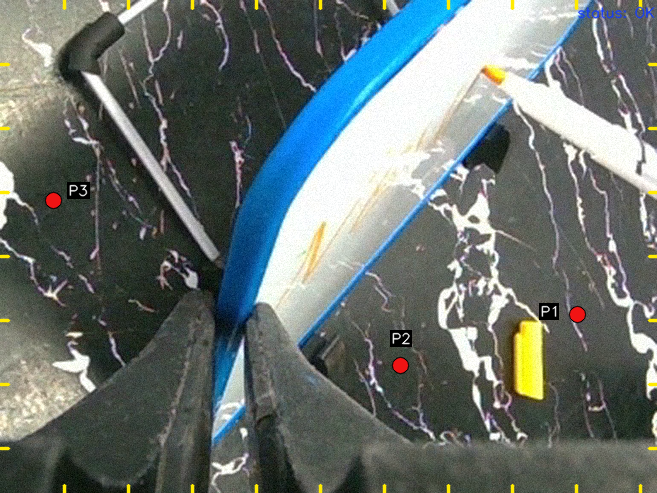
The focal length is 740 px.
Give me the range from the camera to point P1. It's about 45.5 cm away.
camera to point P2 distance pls Somewhere near 36.6 cm.
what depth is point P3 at I'd estimate 25.8 cm.
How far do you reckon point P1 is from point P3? Roughly 31.9 cm.
